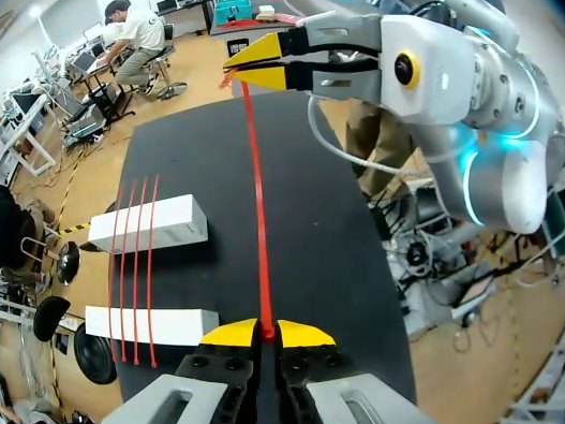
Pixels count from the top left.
Prompt: Could you check if the black table covering near 336,249 is closer to the camera than 20 cm? (Y/N)
Response: N

Prompt: From this vantage point, how far off is the surface at 76,203? No need to be exact. Tell me briefly.
Response: It's about 146 cm away.

Prompt: Taking depth into account, what's the distance between the black table covering near 336,249 and the surface at 209,240? No need to be exact. Tell me briefly.
Response: Looks like 29 cm.

Prompt: Looking at this photo, what's the depth of the surface at 173,342? No need to be exact. Tell me briefly.
Response: Close to 30 cm.

Prompt: Is it the surface at 209,240 or the surface at 252,102 that's farther from the camera? Tell me briefly.
Response: The surface at 252,102 is the farther one.

Prompt: In terms of depth, which comes first from the camera: the surface at 293,69 or the surface at 151,317? Tell me briefly.
Response: Looks like the surface at 293,69.

Prompt: How far does the surface at 151,317 sit from the surface at 76,203? No need to be exact. Tell me briefly.
Response: 206 cm or so.

